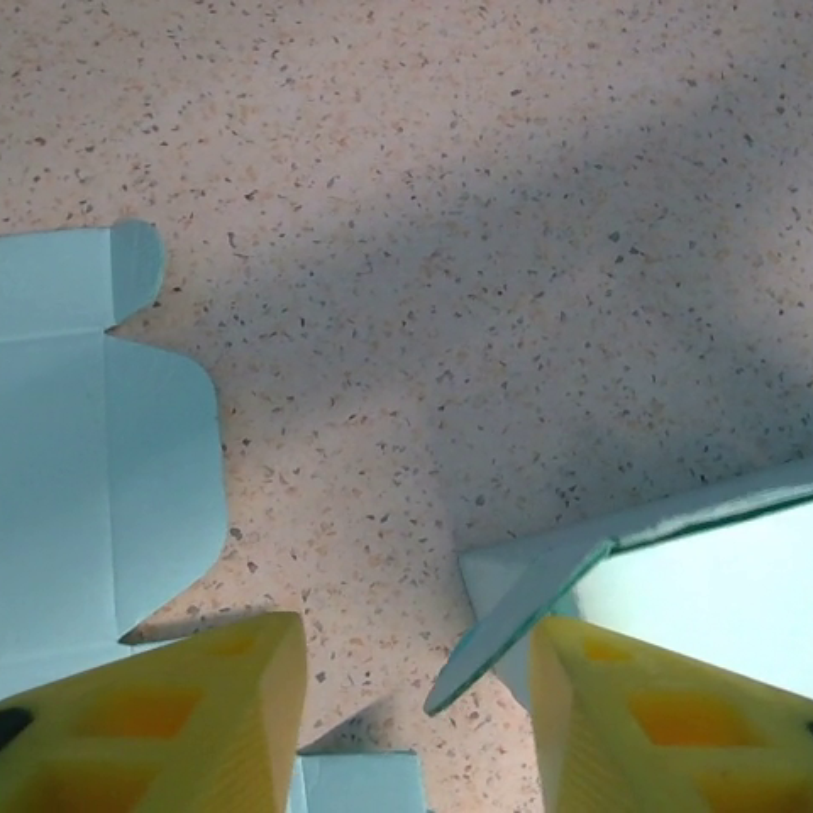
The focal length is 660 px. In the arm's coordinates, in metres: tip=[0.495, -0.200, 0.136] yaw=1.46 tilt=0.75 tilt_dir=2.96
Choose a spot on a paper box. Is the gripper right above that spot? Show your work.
Paper box: at (44, 486)
Going straight down, the gripper lands at: (392, 616)
Offset right in the image ≈ -0.112 m
Offset up in the image ≈ 0.039 m
Image right, in the arm's axes = (cos(yaw), sin(yaw)) = (cos(1.46), sin(1.46)) = (0.111, 0.994)
Image up, in the arm's axes = (-sin(yaw), cos(yaw)) = (-0.994, 0.111)
Move = offset right · image right + offset up · image up = -0.112 · (0.111, 0.994) + 0.039 · (-0.994, 0.111) = (-0.051, -0.107) m
Goal = tip + move = (0.495, -0.200) + (-0.051, -0.107) = (0.444, -0.307) m
Length of the move = √((-0.051)² + (-0.107)²) = 0.119 m
Lined up (within 0.02 m)? 0.119 ≥ 0.02, so no
